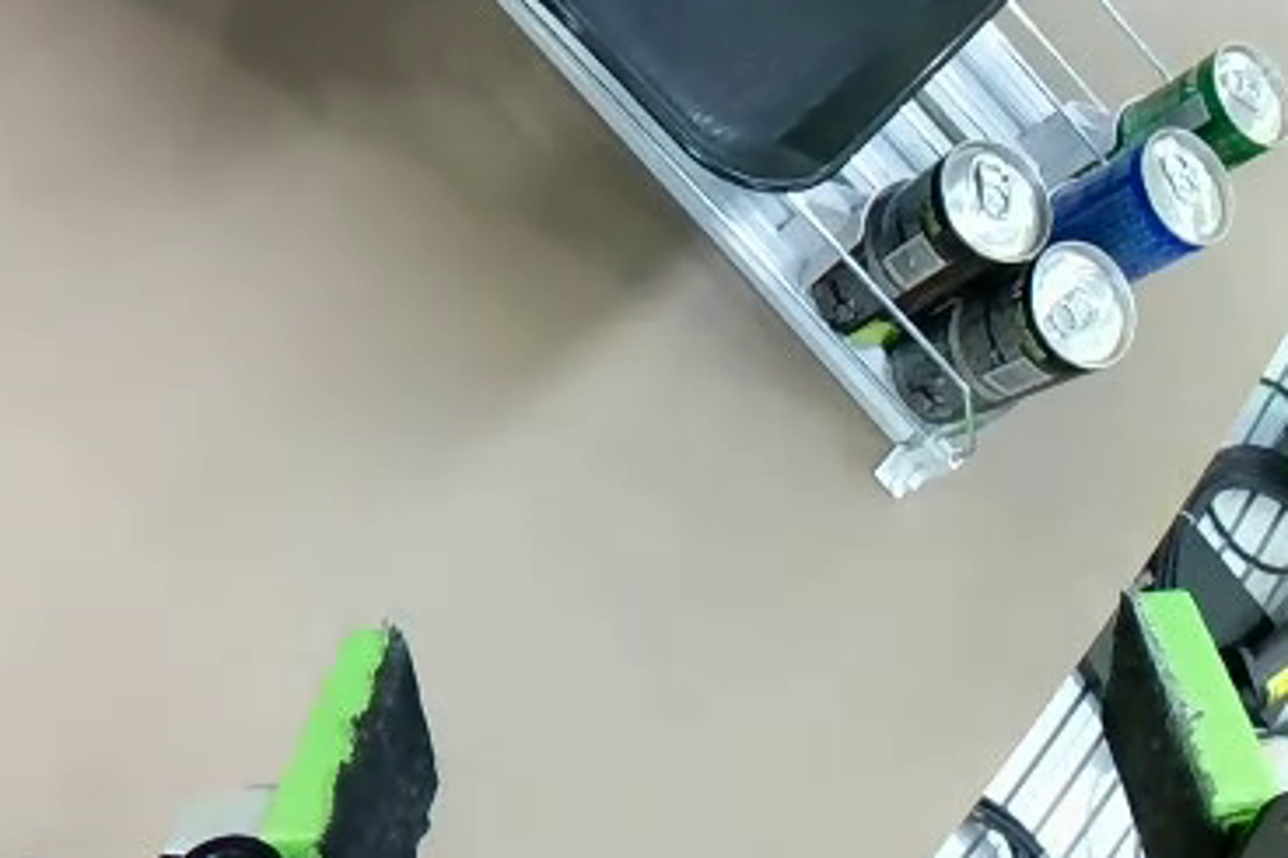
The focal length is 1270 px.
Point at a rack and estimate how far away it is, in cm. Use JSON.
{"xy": [785, 239], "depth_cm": 57.7}
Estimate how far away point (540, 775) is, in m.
0.47
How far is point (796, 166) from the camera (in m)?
0.38
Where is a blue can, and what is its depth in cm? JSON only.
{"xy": [1156, 204], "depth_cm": 48.7}
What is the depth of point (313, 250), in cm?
50.6
